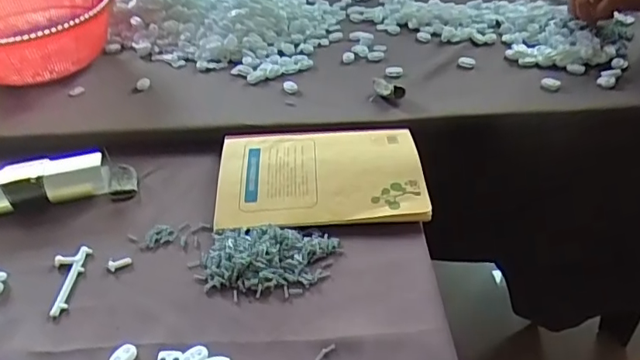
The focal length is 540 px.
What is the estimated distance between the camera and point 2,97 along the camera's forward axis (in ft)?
2.40

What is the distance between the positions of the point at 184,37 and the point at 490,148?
468 mm

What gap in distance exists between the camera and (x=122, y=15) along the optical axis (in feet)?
2.72

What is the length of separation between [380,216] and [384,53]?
1.091 feet

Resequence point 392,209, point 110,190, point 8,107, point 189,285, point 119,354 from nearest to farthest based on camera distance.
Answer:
point 119,354 → point 189,285 → point 392,209 → point 110,190 → point 8,107

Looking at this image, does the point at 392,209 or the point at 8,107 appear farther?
the point at 8,107

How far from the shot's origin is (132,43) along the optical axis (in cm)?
81.5

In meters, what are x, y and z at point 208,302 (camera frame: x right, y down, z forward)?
(-0.095, 0.105, 0.459)

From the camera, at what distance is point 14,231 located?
0.54 metres

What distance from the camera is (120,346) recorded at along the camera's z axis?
16.50 inches

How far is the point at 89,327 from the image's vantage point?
1.468 feet

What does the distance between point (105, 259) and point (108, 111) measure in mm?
266

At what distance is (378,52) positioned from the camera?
2.522 ft

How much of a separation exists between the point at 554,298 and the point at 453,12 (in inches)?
20.07

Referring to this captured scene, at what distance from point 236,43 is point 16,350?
0.50 meters

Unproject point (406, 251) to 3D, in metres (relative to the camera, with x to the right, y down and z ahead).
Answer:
(0.080, 0.066, 0.494)

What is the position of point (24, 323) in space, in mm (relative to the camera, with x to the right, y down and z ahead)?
(-248, 120, 451)

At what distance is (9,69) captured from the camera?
0.71 metres

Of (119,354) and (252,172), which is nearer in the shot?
(119,354)

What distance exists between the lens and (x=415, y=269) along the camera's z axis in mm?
477

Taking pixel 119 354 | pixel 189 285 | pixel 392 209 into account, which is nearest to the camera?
pixel 119 354

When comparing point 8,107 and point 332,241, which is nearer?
point 332,241

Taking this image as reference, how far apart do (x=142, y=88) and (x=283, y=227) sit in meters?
0.33
